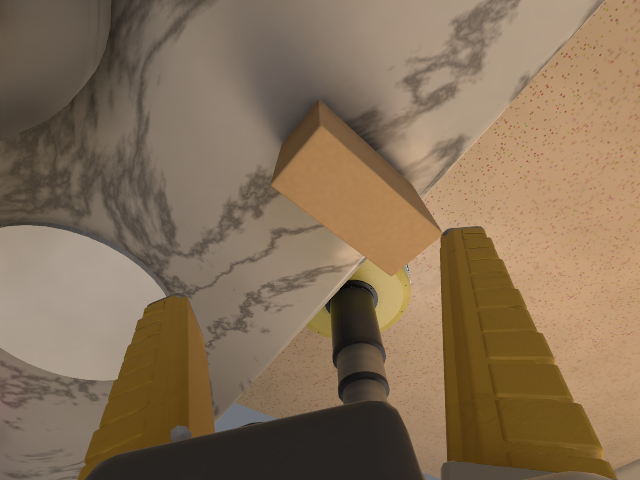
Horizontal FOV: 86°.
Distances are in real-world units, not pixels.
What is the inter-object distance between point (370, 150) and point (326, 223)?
9.2 centimetres

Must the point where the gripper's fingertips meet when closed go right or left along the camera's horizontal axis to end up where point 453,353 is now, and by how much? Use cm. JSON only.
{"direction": "right", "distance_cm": 3.4}

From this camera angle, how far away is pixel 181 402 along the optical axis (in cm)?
9.1

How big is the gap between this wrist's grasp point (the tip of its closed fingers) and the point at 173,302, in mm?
66

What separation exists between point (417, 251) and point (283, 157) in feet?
0.43

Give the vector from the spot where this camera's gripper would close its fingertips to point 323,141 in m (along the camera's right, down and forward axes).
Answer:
(0.004, -0.089, 0.062)

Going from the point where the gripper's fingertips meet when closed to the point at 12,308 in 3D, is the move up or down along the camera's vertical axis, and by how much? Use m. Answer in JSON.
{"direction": "down", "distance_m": 0.061}

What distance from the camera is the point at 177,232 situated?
38.0cm

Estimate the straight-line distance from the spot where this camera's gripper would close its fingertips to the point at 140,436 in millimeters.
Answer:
100

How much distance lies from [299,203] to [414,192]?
0.13 m

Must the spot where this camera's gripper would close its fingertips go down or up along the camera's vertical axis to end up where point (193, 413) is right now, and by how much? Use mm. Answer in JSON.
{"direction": "down", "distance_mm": 24}

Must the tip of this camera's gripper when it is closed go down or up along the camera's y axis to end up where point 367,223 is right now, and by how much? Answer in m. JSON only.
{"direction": "up", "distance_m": 0.036}

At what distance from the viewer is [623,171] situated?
1.30m

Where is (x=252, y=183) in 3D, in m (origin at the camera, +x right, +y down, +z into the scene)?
(-0.069, -0.058, 0.351)

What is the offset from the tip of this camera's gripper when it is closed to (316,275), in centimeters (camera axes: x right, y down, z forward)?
(-0.3, 2.0, 24.7)

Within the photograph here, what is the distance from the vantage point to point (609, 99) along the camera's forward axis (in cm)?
116.7

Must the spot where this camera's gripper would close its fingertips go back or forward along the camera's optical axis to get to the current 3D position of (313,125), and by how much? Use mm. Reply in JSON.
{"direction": "forward", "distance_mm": 77}

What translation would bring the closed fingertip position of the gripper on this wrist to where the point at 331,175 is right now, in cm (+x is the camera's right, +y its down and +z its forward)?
(0.9, -6.9, 7.5)

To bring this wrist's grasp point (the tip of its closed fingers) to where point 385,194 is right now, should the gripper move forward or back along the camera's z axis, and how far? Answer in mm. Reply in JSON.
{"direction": "forward", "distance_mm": 83}

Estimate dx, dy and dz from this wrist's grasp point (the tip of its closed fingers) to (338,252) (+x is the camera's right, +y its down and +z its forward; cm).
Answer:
(2.3, -0.8, 23.0)
